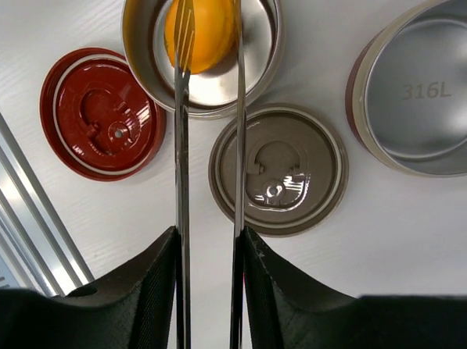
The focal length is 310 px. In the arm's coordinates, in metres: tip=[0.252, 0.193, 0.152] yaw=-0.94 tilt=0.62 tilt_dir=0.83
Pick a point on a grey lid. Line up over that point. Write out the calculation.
Grey lid: at (279, 168)
Spot straight below the gripper: (232, 174)
Error right in the picture ~ 0.041 m
Error up in the picture ~ 0.006 m
Picture right, in the arm's axes = (cos(yaw), sin(yaw)) = (cos(-0.94), sin(-0.94)) = (0.590, -0.808)
Picture up, in the arm's axes = (-sin(yaw), cos(yaw)) = (0.808, 0.590)
Move = error right * picture right + error up * picture up = 0.041 * (0.590, -0.808) + 0.006 * (0.808, 0.590) = (0.029, -0.030) m
New position = tip + move = (0.252, 0.193) + (0.029, -0.030) = (0.281, 0.163) m
Length of the move = sqrt(0.029**2 + (-0.030)**2) = 0.042 m
Lined up already (within 0.02 m)? 0.042 >= 0.02, so no
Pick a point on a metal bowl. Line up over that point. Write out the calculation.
Metal bowl: at (416, 86)
Spot straight below the gripper: (232, 174)
Error right in the picture ~ 0.140 m
Error up in the picture ~ 0.075 m
Picture right, in the arm's axes = (cos(yaw), sin(yaw)) = (cos(-0.94), sin(-0.94)) = (0.590, -0.808)
Picture up, in the arm's axes = (-sin(yaw), cos(yaw)) = (0.808, 0.590)
Move = error right * picture right + error up * picture up = 0.140 * (0.590, -0.808) + 0.075 * (0.808, 0.590) = (0.143, -0.069) m
New position = tip + move = (0.252, 0.193) + (0.143, -0.069) = (0.395, 0.124) m
Length of the move = sqrt(0.143**2 + (-0.069)**2) = 0.159 m
Lined up already (within 0.02 m)? 0.159 >= 0.02, so no
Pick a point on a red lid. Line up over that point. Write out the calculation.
Red lid: at (101, 113)
Spot straight below the gripper: (232, 174)
Error right in the picture ~ -0.123 m
Error up in the picture ~ 0.052 m
Picture right, in the arm's axes = (cos(yaw), sin(yaw)) = (cos(-0.94), sin(-0.94)) = (0.590, -0.808)
Picture up, in the arm's axes = (-sin(yaw), cos(yaw)) = (0.808, 0.590)
Move = error right * picture right + error up * picture up = -0.123 * (0.590, -0.808) + 0.052 * (0.808, 0.590) = (-0.031, 0.130) m
New position = tip + move = (0.252, 0.193) + (-0.031, 0.130) = (0.221, 0.323) m
Length of the move = sqrt((-0.031)**2 + 0.130**2) = 0.134 m
Lined up already (within 0.02 m)? 0.134 >= 0.02, so no
